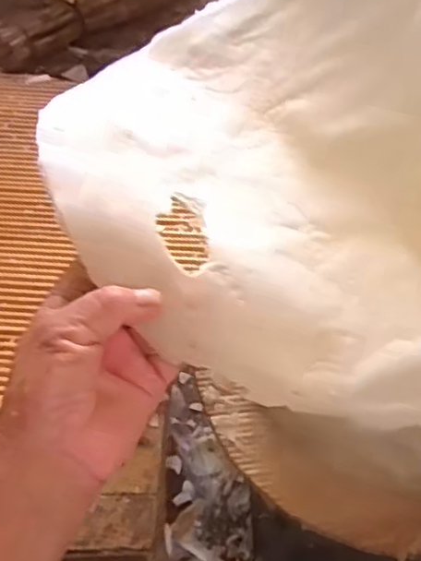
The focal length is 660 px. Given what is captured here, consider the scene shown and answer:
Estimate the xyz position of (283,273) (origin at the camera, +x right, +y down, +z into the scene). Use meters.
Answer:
(0.042, -0.004, 0.370)

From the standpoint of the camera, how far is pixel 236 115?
0.45 m

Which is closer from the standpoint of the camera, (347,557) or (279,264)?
(279,264)

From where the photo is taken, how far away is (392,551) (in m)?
0.57

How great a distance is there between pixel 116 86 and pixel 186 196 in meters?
0.11

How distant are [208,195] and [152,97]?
0.10 metres

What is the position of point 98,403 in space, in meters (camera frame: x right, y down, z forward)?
(-0.055, 0.061, 0.330)

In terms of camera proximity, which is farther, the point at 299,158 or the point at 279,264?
the point at 299,158

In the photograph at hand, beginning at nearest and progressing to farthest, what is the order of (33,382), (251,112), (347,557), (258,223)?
(33,382) → (258,223) → (251,112) → (347,557)

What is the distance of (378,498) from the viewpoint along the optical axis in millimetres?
604

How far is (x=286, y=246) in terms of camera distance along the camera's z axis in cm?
38.8

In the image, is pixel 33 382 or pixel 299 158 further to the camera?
pixel 299 158

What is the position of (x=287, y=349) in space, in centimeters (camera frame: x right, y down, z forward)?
(4.2, 3.7, 34.5)

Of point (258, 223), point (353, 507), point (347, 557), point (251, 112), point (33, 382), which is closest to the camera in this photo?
point (33, 382)

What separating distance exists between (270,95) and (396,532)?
403 mm

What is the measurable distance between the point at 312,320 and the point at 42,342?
0.459 ft

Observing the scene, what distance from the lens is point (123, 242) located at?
35.8 centimetres

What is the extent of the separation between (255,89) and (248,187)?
0.319ft

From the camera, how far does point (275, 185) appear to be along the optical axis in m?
0.42

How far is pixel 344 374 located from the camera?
0.34 metres

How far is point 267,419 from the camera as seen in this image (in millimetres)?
662

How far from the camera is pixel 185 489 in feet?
2.94

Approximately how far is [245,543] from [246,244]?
0.60 metres
